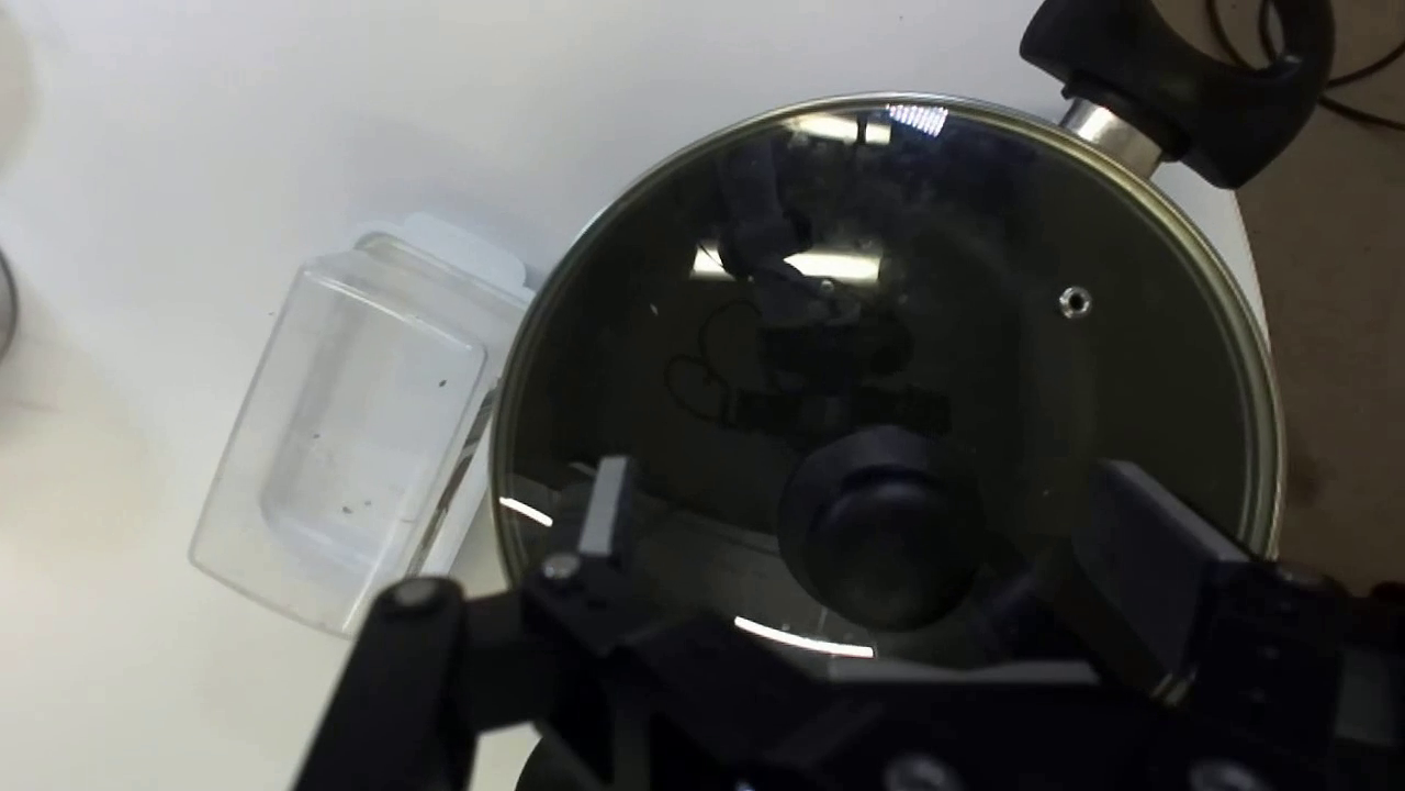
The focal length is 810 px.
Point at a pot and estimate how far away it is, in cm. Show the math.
Pixel: (885, 448)
Opposite edges: (547, 283), (1265, 344)
Size in pixels = √((1265 - 547)² + (344 - 283)²) = 721 px
Real size ≈ 22.3 cm
Depth = focal length × real size / size in pixels = 810 × 22.3 / 721 = 25.1 cm
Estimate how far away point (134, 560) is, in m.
0.418
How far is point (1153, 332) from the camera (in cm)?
25.4
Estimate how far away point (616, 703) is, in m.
0.098
